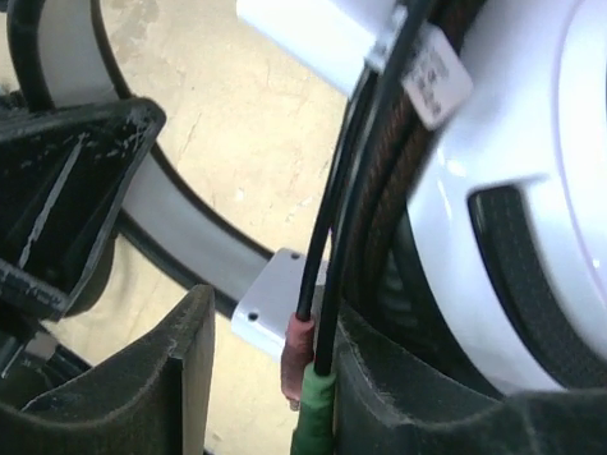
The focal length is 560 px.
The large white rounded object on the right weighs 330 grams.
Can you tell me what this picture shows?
It's a close-up of dark gripper fingers near thin black cables with coloured sleeves, beside a large white rounded object with black parts and a curved grey band on a pale surface.

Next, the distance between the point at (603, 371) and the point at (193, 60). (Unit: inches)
13.1 in

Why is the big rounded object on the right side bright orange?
It's white, not orange.

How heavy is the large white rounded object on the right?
It weighs 330 grams.

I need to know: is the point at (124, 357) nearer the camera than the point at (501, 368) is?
Yep

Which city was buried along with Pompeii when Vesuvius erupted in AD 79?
Herculaneum

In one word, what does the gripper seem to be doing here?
Grasping

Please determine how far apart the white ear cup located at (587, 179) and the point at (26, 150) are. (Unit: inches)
6.2 in

